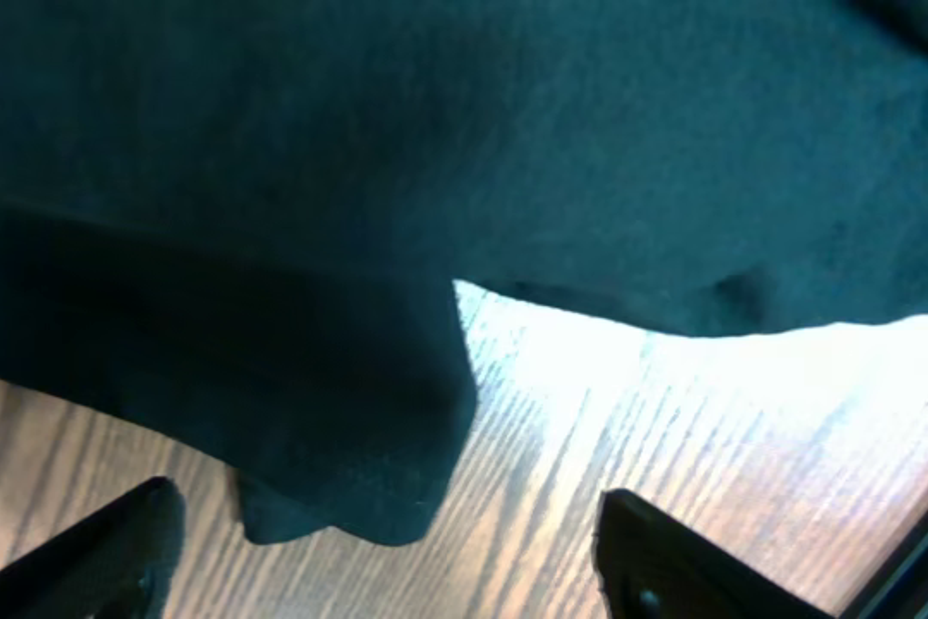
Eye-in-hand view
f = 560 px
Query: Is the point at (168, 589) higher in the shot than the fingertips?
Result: No.
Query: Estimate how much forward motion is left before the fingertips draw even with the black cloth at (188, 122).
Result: 2.7 centimetres forward.
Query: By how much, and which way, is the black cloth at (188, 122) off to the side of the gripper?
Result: I'd say 3.4 centimetres left.
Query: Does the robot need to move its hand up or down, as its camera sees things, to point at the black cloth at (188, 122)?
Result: That's a move up.
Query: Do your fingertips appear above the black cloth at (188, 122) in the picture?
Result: No.
